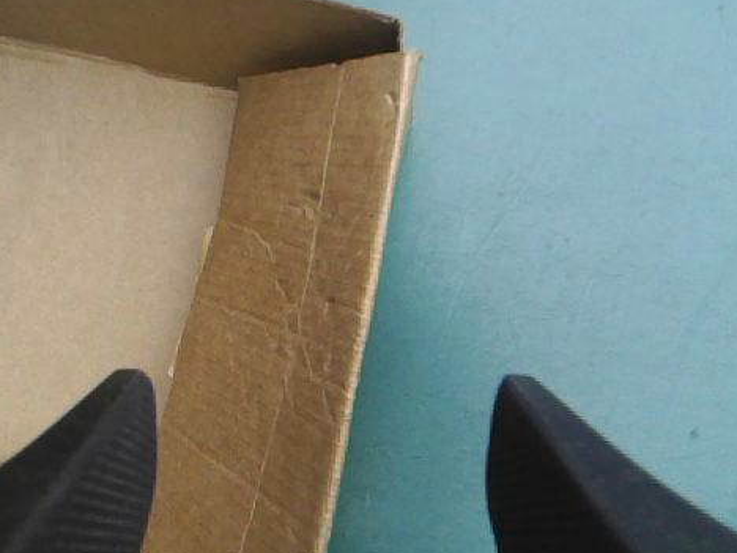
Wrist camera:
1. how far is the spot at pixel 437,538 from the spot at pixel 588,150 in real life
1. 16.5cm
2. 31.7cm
1
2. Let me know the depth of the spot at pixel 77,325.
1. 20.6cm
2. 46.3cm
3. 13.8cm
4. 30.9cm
4
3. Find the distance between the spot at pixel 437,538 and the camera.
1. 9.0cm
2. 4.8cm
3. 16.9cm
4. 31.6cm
4
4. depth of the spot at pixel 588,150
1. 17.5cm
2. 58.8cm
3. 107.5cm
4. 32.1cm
4
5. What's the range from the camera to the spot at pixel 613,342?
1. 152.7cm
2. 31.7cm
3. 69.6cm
2
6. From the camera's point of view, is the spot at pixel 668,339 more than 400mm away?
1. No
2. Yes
1
